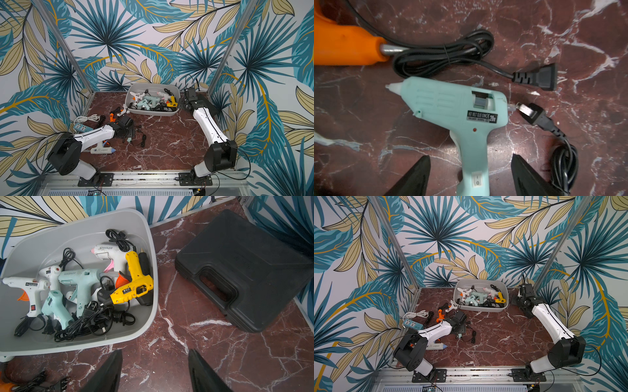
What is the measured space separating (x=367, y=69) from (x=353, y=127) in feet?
0.196

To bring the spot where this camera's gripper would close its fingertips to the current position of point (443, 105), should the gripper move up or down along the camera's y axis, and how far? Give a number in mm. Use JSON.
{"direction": "up", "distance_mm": 44}

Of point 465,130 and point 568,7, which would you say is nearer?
point 465,130

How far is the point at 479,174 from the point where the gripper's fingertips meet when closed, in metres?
0.022

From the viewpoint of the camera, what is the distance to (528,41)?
12.3cm

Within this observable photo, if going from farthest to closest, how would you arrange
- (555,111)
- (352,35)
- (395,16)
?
(555,111) > (395,16) > (352,35)

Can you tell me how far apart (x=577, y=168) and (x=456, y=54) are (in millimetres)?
178

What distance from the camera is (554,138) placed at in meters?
0.136

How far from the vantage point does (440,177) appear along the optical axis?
127mm

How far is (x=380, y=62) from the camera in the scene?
0.112m

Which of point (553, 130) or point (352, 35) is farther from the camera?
point (553, 130)

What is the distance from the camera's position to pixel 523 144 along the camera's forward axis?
13.3 centimetres

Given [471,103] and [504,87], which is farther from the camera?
[504,87]

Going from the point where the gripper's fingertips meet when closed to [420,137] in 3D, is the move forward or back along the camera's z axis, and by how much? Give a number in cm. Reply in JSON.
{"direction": "forward", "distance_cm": 2.6}

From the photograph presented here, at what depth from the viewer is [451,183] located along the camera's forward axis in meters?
0.129

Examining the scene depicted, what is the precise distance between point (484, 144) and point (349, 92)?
5.73 inches

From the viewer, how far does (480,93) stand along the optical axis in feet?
0.343

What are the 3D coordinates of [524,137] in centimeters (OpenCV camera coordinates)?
(6.5, 4.5, 13.2)

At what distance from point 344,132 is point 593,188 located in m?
0.310

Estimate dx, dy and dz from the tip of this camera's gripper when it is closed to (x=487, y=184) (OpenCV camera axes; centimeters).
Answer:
(1.7, 3.0, 1.2)

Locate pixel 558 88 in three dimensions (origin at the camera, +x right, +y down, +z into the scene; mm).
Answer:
(104, -10, 131)

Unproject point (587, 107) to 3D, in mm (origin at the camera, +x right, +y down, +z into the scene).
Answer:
(145, 12, 136)

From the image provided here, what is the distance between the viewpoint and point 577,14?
12.5cm

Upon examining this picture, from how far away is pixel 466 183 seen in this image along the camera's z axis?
0.106 m

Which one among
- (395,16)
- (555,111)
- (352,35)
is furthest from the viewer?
(555,111)

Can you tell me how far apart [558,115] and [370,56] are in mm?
205

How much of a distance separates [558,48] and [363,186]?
26.4 centimetres
